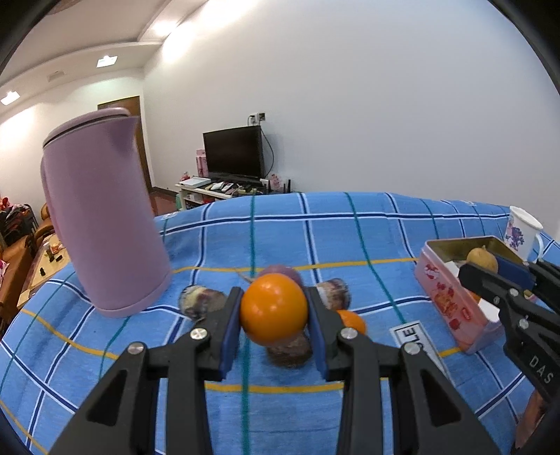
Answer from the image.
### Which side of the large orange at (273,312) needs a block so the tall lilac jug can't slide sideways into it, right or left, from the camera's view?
left

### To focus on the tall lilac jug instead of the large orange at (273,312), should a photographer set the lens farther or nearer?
farther

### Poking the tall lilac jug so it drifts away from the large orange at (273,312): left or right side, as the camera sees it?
right

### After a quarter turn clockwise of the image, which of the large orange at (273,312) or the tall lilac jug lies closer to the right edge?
the tall lilac jug

